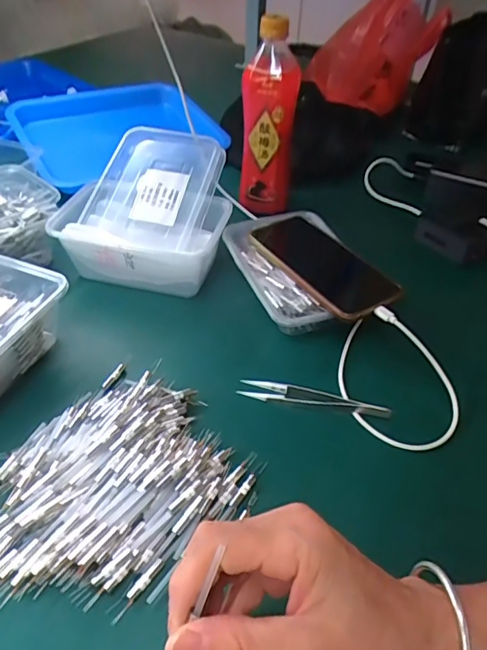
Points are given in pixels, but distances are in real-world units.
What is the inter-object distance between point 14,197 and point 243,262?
26.5 cm

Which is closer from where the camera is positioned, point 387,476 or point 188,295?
point 387,476

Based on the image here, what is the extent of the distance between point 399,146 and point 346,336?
0.55m

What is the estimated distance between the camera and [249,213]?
643 mm

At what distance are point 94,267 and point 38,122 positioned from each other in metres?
0.39

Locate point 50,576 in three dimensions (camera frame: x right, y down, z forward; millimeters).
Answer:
(-119, 155, 306)

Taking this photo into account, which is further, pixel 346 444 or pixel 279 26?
pixel 279 26

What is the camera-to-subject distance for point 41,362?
473 mm

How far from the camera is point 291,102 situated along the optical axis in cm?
56.6

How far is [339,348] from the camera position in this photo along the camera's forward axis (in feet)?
1.50

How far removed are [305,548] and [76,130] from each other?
30.30 inches

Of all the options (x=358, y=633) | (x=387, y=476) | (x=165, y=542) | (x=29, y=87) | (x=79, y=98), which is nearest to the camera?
(x=358, y=633)

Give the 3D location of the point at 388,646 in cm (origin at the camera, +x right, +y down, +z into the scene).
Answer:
(5.9, 13.2, 20.3)

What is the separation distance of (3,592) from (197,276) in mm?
310

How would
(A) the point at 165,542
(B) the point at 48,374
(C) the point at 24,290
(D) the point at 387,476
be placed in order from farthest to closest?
1. (B) the point at 48,374
2. (C) the point at 24,290
3. (D) the point at 387,476
4. (A) the point at 165,542

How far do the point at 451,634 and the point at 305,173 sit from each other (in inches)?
24.54

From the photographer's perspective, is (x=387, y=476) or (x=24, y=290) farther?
(x=24, y=290)

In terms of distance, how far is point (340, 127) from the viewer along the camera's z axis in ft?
2.73

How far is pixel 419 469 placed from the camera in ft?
1.26

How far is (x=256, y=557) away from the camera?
0.676 feet

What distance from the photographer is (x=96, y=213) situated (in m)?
0.56

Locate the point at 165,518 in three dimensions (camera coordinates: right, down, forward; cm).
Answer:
(-5.1, 12.8, 32.9)

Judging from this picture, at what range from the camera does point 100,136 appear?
790 mm
